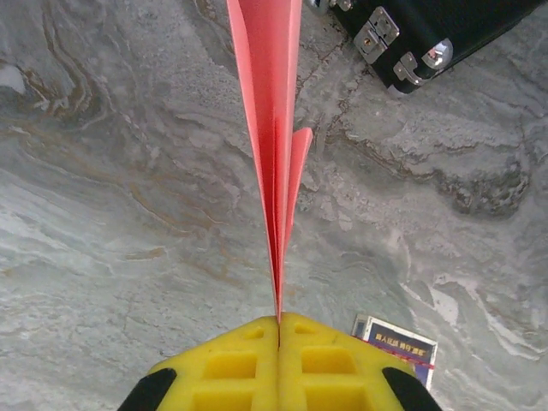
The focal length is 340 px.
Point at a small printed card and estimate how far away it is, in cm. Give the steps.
Position in the image: (415, 348)
Edges: (360, 314), (434, 367)
Span in the image = sqrt((434 - 360)^2 + (367 - 314)^2) = 91 px
Real span ≈ 6.4 cm
Depth = focal length * real span / span in the image = 340 * 6.4 / 91 = 23.9 cm
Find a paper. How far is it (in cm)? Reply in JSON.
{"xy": [265, 27], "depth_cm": 8.5}
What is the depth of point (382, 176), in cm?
28.6
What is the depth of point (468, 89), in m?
0.338
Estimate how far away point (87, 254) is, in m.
0.211
